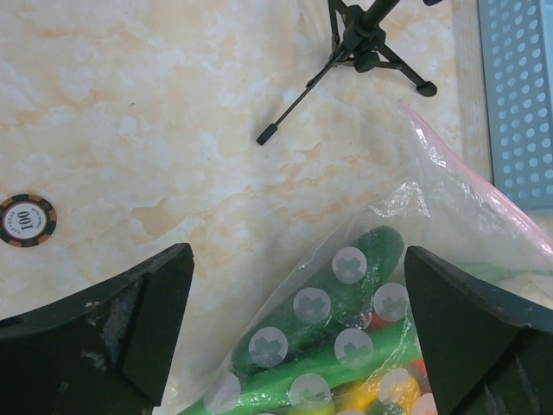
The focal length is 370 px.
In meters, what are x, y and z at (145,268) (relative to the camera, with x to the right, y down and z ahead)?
(-0.039, 0.018, 0.114)

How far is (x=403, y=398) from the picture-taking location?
0.24m

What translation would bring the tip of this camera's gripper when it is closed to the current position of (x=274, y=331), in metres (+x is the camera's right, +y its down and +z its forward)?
(-0.009, 0.066, 0.108)

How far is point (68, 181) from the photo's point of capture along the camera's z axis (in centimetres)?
29.7

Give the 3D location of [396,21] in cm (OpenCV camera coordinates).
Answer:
(12.9, -20.1, 39.4)

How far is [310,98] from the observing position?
35.8cm

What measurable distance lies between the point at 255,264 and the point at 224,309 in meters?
0.05

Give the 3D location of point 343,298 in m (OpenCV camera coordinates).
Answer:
(0.053, 0.072, 0.294)

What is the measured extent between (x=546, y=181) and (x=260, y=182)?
26.7cm

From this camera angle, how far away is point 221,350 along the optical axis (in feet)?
1.02

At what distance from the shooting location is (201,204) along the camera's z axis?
12.64 inches

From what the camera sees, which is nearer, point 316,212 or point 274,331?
point 274,331

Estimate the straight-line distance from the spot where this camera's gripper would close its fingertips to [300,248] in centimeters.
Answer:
19.1

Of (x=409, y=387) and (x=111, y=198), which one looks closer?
(x=409, y=387)

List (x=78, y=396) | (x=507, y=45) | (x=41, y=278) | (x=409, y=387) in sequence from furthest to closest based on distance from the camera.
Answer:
(x=507, y=45) > (x=41, y=278) > (x=409, y=387) > (x=78, y=396)

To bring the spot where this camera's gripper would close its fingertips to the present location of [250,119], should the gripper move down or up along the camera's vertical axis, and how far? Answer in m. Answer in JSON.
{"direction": "up", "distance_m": 0.099}

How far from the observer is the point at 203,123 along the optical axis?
1.079 feet

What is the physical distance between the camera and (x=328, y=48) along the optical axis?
14.52 inches

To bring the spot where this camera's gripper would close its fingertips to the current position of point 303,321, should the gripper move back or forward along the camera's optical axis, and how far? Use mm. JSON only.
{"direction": "forward", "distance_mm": 124}

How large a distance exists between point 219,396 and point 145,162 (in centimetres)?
18.8

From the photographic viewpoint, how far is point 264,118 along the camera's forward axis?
1.128ft

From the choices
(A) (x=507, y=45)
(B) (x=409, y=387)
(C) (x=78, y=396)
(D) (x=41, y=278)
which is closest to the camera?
(C) (x=78, y=396)

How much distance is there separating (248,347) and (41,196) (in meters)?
0.19

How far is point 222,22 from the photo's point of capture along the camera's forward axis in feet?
1.13

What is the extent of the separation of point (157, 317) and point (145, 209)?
0.21 metres

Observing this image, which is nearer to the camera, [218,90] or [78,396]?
[78,396]

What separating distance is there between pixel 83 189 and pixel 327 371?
22.8cm
